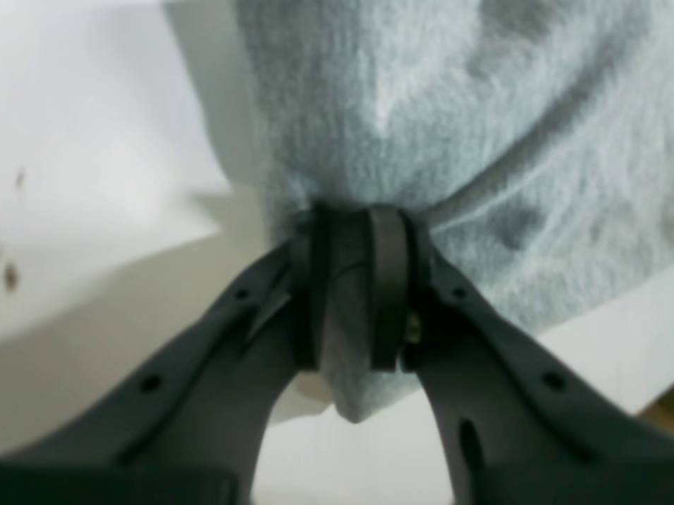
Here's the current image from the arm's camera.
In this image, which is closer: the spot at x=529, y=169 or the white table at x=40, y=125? Should be the white table at x=40, y=125.
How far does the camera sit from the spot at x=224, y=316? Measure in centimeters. Maybe 7.8 cm.
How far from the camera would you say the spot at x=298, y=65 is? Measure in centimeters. Estimated at 10.2 cm.
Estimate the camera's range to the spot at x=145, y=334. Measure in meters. That's 0.115 m.
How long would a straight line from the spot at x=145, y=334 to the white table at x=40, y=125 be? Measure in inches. I'd say 2.4 in.
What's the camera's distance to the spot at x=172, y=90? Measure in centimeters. About 10.7 cm from the camera.
